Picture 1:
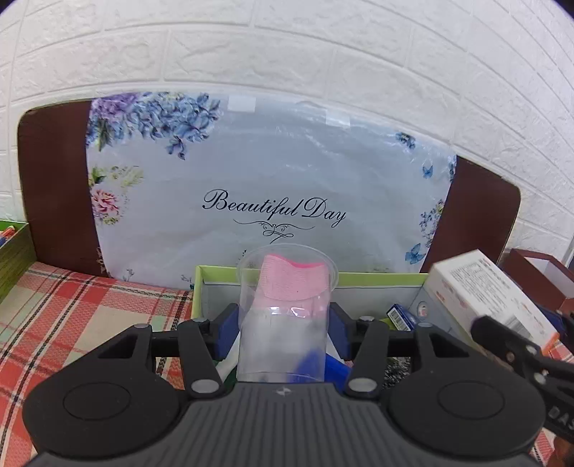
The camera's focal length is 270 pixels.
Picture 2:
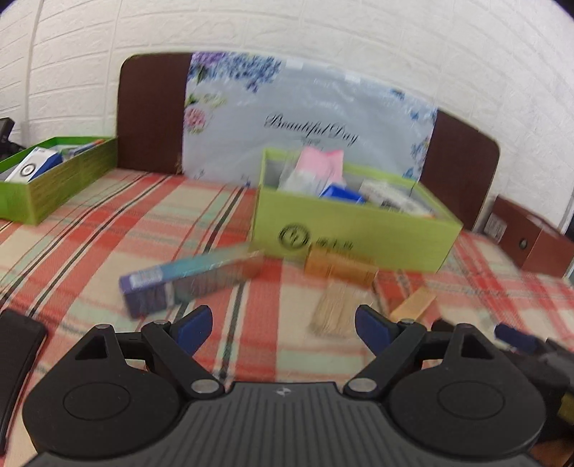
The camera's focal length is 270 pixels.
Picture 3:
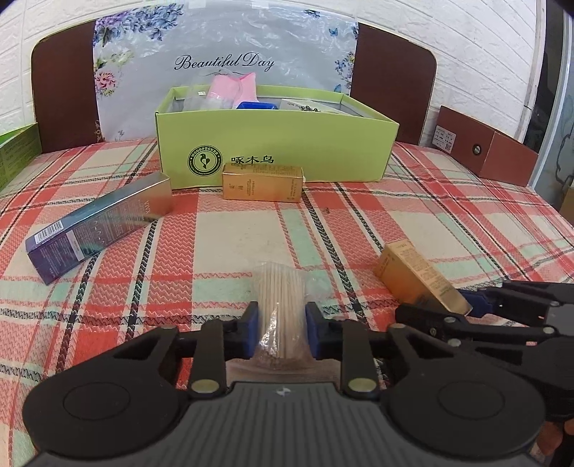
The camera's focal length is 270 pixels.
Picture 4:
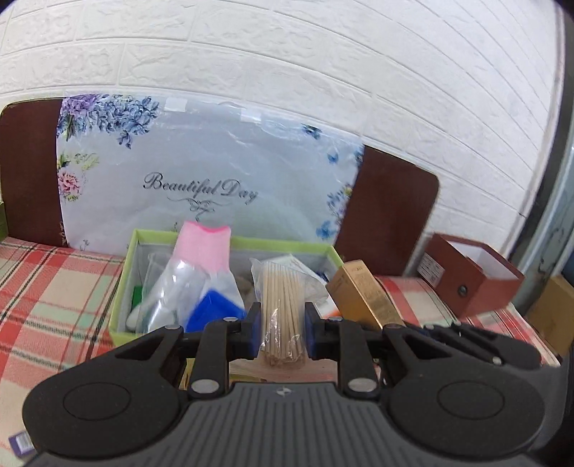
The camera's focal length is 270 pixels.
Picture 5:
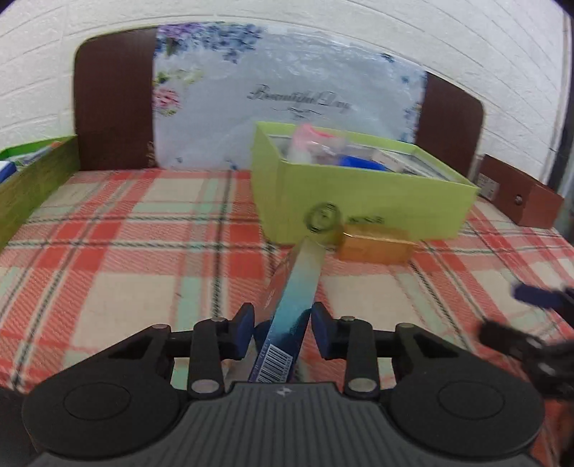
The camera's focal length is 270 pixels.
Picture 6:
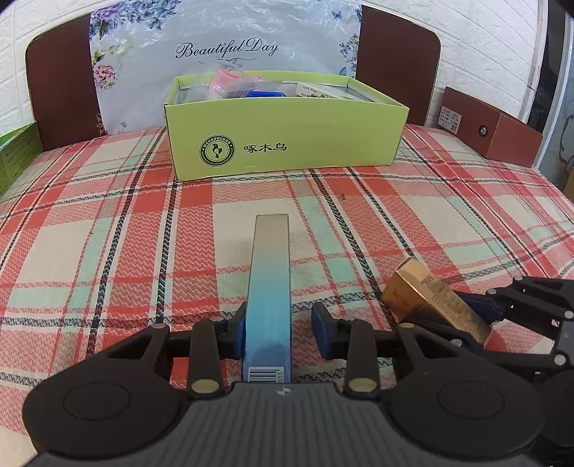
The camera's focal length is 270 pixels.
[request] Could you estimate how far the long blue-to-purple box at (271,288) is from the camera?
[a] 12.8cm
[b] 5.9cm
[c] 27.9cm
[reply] a
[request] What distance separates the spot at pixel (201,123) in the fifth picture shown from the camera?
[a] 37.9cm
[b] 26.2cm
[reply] a
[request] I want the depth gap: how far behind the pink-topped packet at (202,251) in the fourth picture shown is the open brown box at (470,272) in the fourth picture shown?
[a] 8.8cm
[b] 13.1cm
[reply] b
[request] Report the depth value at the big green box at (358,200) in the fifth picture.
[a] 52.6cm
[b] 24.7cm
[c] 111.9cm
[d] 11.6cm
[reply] b
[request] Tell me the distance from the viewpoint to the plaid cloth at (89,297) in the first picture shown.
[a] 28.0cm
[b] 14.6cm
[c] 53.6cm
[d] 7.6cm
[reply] a
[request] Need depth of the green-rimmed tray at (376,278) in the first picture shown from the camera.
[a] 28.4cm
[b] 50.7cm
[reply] a
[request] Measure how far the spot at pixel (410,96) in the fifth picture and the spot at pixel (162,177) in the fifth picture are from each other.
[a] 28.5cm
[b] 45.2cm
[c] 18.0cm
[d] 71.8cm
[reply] b
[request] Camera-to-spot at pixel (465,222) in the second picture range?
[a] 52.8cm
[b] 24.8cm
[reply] a
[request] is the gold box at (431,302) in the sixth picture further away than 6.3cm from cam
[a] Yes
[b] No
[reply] a
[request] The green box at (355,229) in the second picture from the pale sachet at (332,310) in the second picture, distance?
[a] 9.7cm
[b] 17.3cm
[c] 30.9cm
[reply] a
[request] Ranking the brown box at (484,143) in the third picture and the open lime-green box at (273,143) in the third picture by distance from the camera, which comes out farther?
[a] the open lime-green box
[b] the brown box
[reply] b
